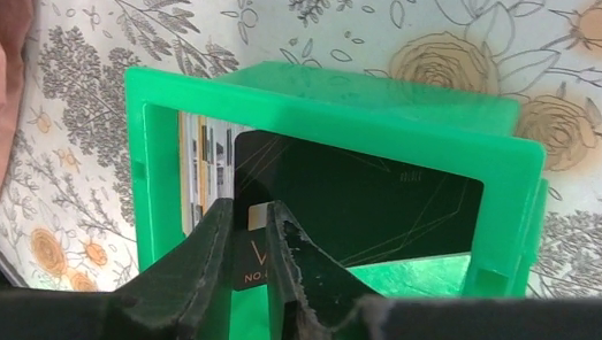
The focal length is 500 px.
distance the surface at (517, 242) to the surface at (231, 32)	15 cm.
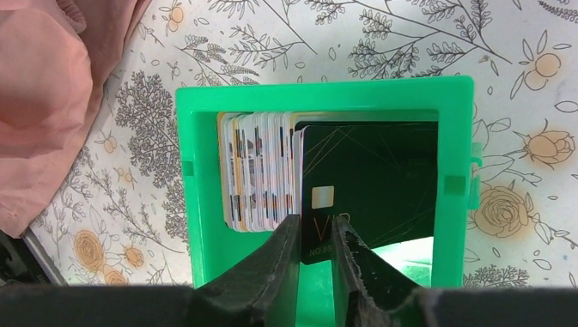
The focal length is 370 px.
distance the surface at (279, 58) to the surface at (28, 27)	15 cm.
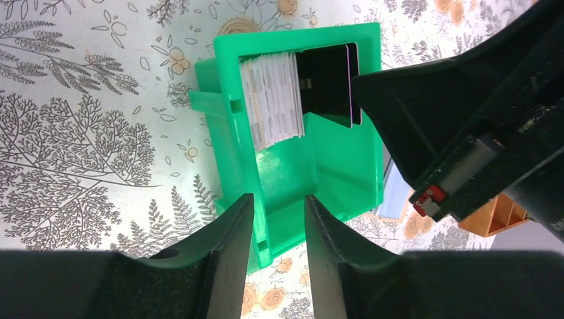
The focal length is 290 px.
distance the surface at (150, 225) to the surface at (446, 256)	22 cm.
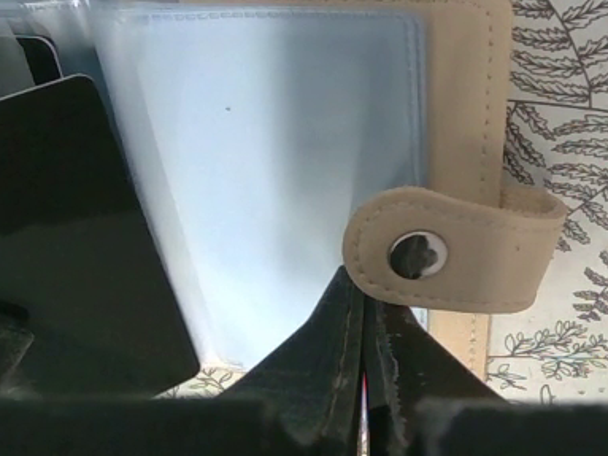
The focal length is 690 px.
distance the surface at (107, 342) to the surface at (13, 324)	2 cm.
